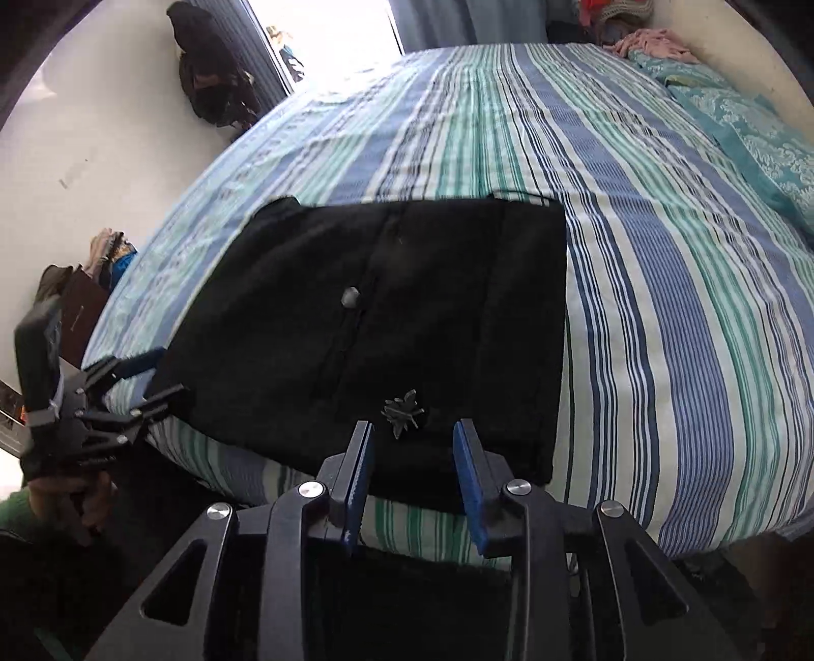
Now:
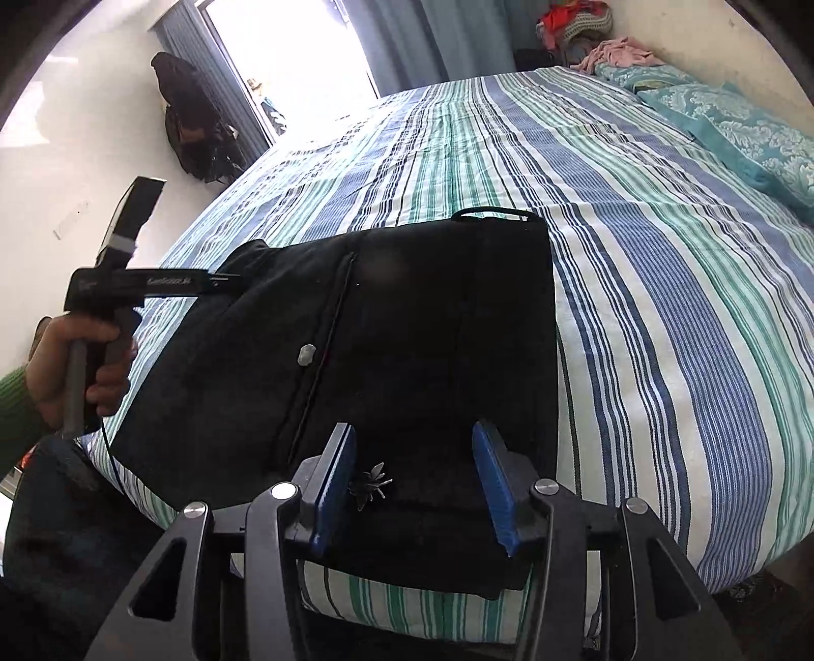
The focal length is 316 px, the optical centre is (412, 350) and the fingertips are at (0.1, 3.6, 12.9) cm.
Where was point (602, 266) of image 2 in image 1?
[610, 256]
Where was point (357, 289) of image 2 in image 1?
[396, 255]
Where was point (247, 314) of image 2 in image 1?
[281, 269]
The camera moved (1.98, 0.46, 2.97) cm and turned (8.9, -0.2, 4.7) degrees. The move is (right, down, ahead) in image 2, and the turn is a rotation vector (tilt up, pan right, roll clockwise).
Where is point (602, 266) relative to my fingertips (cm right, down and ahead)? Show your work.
In image 1: (610, 256)
Lens distortion: too large to triangulate
Depth by eye: about 19.5 cm
Right of the camera: about 14.0 cm
Down from the camera: about -6.2 cm
Offset = (right, down, depth) - fingertips = (14.0, -6.2, 19.5) - (0.1, 3.6, 12.9) = (13.9, -9.8, 6.6) cm
Between the fingers? no
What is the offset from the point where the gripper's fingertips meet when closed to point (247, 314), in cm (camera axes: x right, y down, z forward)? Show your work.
In image 1: (281, 269)
Lens distortion: too large to triangulate
Depth by eye: about 18.1 cm
Right of the camera: about -10.5 cm
Down from the camera: about -2.3 cm
Offset = (right, down, depth) - fingertips = (-10.5, -2.3, 18.1) - (0.1, 3.6, 12.9) = (-10.6, -5.9, 5.2) cm
Between the fingers? no
